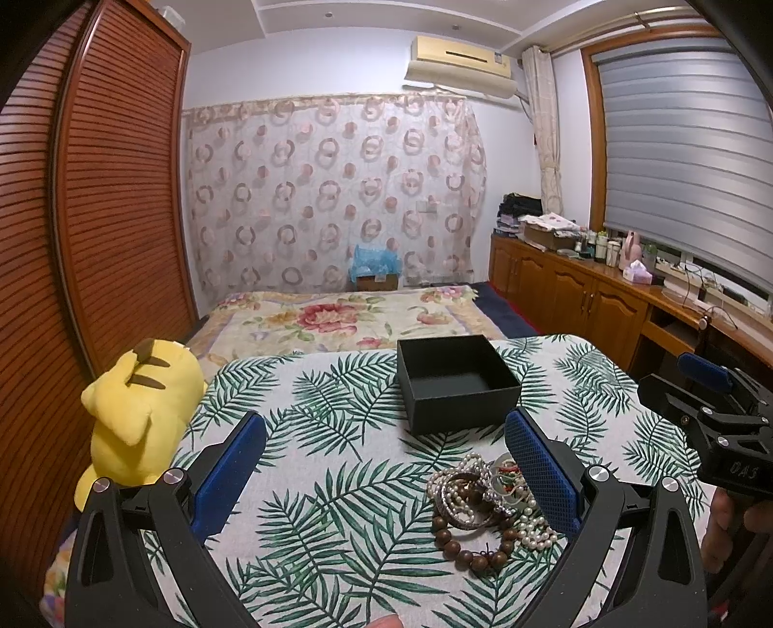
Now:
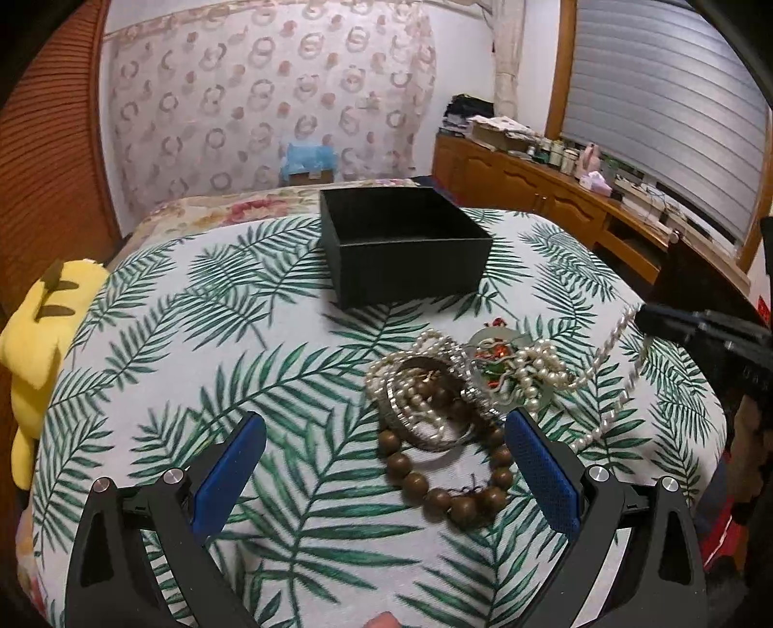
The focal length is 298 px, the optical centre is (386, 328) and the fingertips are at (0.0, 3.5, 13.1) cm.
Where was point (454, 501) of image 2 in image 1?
[474, 558]
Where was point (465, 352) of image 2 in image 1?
[491, 470]
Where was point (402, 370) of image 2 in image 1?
[451, 481]
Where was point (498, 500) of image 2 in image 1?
[502, 559]
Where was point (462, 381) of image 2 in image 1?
[486, 488]
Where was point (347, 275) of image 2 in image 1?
[418, 417]
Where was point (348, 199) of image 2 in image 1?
[419, 349]
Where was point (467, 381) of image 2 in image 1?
[489, 489]
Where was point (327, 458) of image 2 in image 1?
[400, 531]
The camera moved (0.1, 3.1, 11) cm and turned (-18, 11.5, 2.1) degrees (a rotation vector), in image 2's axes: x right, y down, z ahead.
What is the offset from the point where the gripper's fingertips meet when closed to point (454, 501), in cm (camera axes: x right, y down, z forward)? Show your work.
In image 1: (474, 558)
Lens distortion: too large to triangulate
Estimated depth ≈ 12.4 cm
Right of the camera ≈ 3.3 cm
Down from the camera ≈ 8.4 cm
Offset = (right, down, depth) − fingertips = (3.3, 8.4, 12.4) − (0.0, 3.5, 13.1) = (3.3, 4.9, -0.7) cm
Would closing now pinch that exact spot? no
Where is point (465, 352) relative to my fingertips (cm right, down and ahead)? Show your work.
In image 1: (491, 470)
Lens distortion: too large to triangulate
Estimated depth ≈ 19.7 cm
Right of the camera ≈ 5.4 cm
Down from the camera ≈ 1.6 cm
Offset = (right, down, depth) − fingertips = (5.4, 1.6, 19.7) − (0.0, 3.5, 13.1) = (5.4, -1.9, 6.6) cm
Would closing now pinch that exact spot? no
